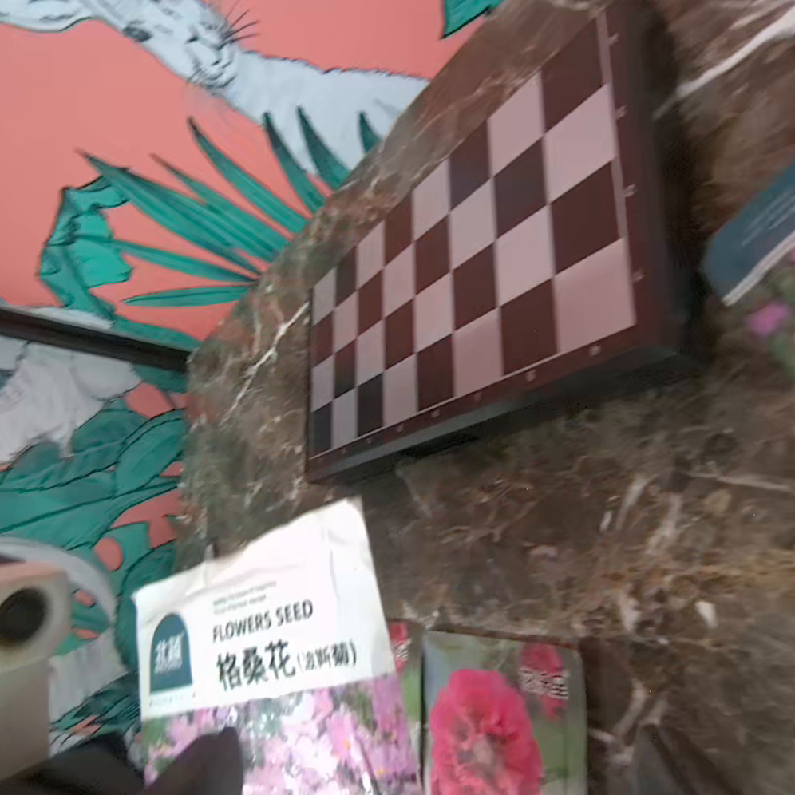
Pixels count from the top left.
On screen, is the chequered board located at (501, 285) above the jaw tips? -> yes
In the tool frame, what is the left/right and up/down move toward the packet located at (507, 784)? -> 35 millimeters to the right and 148 millimeters down
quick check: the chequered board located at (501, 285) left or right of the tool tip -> right
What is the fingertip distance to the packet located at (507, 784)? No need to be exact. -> 179 millimeters
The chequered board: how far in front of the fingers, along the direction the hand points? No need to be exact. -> 191 millimeters
